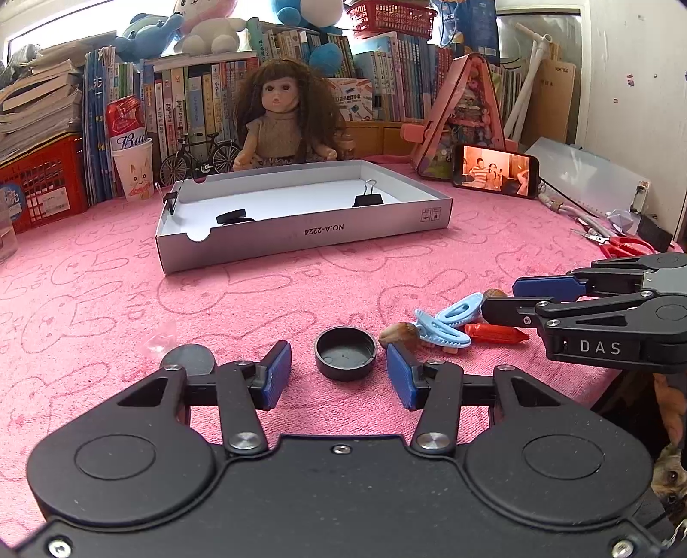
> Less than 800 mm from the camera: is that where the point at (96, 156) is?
Yes
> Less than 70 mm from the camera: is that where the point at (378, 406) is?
No
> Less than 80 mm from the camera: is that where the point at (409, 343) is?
No
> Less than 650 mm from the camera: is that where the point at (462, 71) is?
Yes
